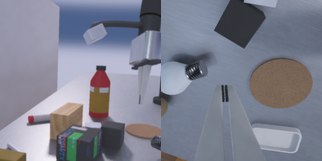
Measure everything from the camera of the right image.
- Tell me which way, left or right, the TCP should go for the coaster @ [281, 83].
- right
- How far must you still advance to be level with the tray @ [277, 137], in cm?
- approx. 4.3 cm
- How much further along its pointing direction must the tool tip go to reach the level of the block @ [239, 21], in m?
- approx. 0.051 m
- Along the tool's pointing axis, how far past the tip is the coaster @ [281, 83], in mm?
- approx. 62 mm
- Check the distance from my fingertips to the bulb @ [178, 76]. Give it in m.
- approx. 0.092 m
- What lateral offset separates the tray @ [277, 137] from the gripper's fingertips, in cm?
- right by 11.1 cm
